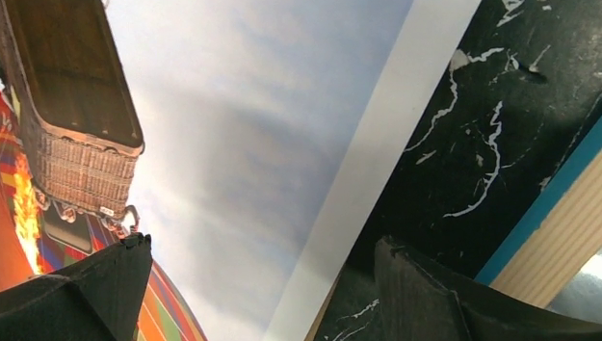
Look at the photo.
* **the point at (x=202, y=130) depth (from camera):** 17.6 cm
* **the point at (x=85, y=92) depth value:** 20.1 cm
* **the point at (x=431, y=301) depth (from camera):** 9.4 cm
